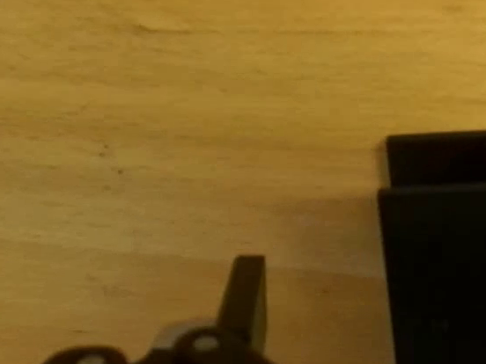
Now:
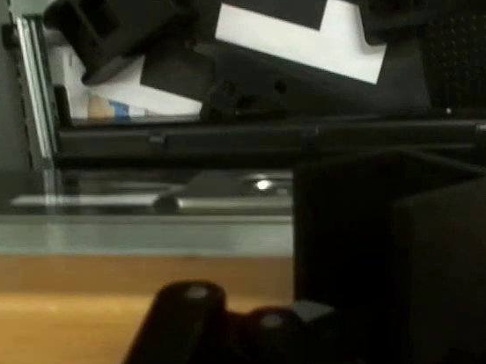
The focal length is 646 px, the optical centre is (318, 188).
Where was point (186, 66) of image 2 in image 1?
out of view
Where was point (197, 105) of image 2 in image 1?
out of view
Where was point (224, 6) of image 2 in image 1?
out of view
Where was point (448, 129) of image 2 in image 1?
out of view
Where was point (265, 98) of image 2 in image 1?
out of view
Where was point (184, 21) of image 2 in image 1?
out of view
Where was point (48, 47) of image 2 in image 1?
out of view
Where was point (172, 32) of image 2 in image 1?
out of view
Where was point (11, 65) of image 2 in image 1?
out of view
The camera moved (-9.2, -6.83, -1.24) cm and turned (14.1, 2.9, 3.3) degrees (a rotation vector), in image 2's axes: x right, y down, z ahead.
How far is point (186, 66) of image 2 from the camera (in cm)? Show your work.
Same point in image 1: out of view, so can't triangulate
Depth by eye ~ 41.0 cm
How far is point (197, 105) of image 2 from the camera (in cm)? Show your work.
Same point in image 1: out of view, so can't triangulate
Depth by eye ~ 41.7 cm
